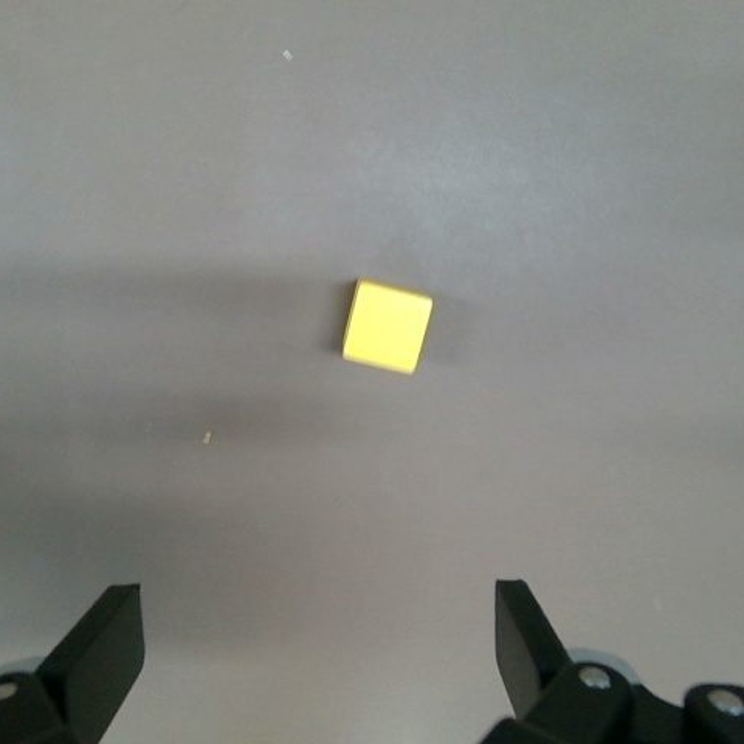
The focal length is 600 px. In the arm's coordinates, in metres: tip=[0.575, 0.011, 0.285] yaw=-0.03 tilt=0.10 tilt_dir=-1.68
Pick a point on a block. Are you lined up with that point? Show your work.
Block: pixel (386, 326)
Spot straight below the gripper: (342, 374)
Error right in the picture ≈ 0.030 m
Error up in the picture ≈ 0.041 m
Picture right, in the arm's axes = (cos(yaw), sin(yaw)) = (cos(-0.03), sin(-0.03)) = (1.000, -0.030)
Picture up, in the arm's axes = (-sin(yaw), cos(yaw)) = (0.030, 1.000)
Move = error right · picture right + error up · picture up = 0.030 · (1.000, -0.030) + 0.041 · (0.030, 1.000) = (0.031, 0.040) m
New position = tip + move = (0.575, 0.011) + (0.031, 0.040) = (0.606, 0.051) m
Distance to move = √(0.031² + 0.040²) = 0.051 m
Lined up (within 0.02 m)? 0.051 ≥ 0.02, so no
